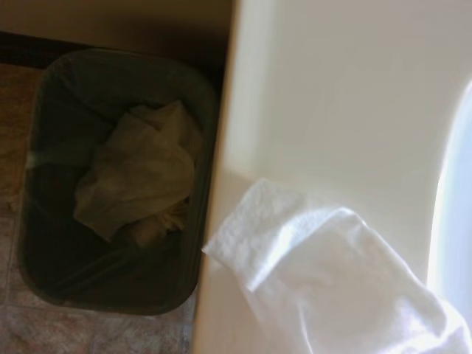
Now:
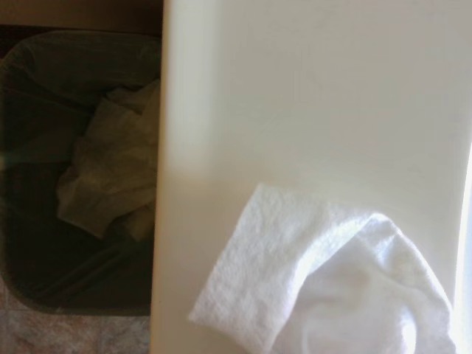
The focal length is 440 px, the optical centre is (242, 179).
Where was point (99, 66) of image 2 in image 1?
[130, 84]
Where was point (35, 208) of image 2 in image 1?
[55, 206]
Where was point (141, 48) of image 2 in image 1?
[171, 71]
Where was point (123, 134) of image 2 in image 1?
[141, 147]
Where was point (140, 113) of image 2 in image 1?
[159, 129]
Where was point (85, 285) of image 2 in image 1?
[92, 282]
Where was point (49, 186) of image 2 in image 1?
[69, 187]
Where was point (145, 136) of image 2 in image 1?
[161, 151]
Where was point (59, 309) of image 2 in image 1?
[68, 302]
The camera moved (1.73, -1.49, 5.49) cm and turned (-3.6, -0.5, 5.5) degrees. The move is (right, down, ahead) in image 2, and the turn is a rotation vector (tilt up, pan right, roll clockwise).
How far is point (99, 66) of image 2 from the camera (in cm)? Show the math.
Same point in image 1: (130, 84)
Lens distortion: small
Corrected for the turn = (130, 84) rotated by (3.6, 0.5, -5.5) degrees = (122, 66)
Shift in x = 122 - 99 = 23 px
Pixels from centre = 122 - 242 = -120 px
Depth = (focal length * move right - pixels from centre * move ahead) / shift = (440 * 1.73 - (-120) * 5.49) / 23 = (761.2 - (-658.8)) / 23 = 1420 / 23 = 61.7 cm
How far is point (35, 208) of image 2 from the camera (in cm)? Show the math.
Same point in image 1: (55, 206)
Lens distortion: small
Corrected for the turn = (55, 206) rotated by (3.6, 0.5, -5.5) degrees = (62, 196)
Shift in x = 62 - 35 = 27 px
Pixels from centre = 62 - 242 = -180 px
Depth = (focal length * move right - pixels from centre * move ahead) / shift = (440 * 1.73 - (-180) * 5.49) / 27 = (761.2 - (-988.2)) / 27 = 1749.4 / 27 = 64.8 cm
